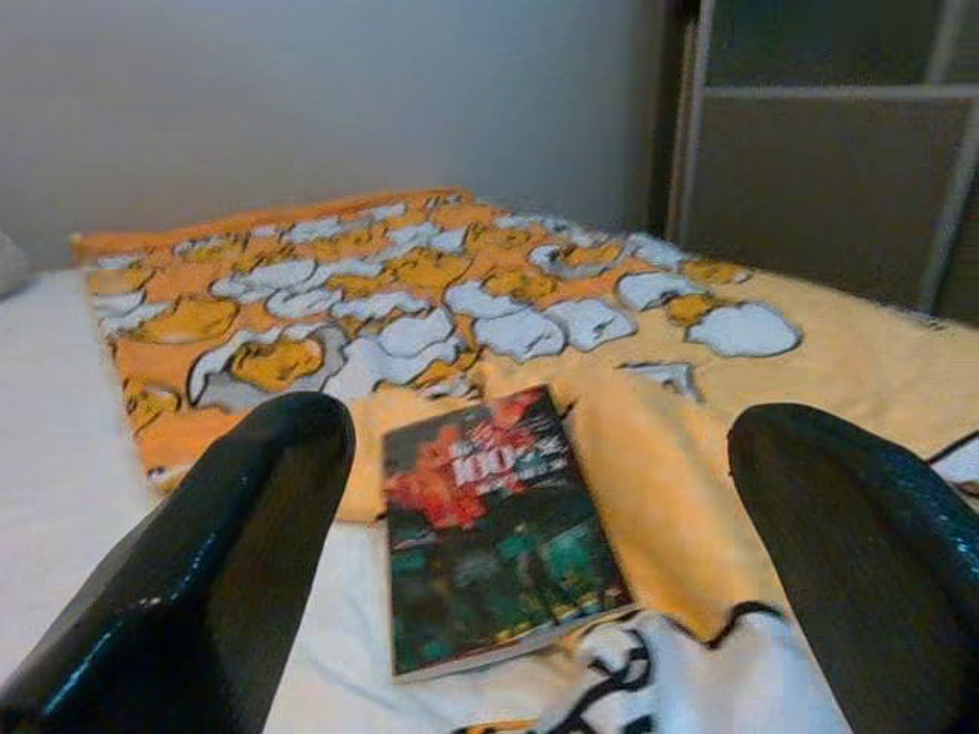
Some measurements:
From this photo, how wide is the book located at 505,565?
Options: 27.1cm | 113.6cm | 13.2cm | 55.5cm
13.2cm
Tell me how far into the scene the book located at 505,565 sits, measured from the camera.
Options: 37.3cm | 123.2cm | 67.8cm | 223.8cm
37.3cm
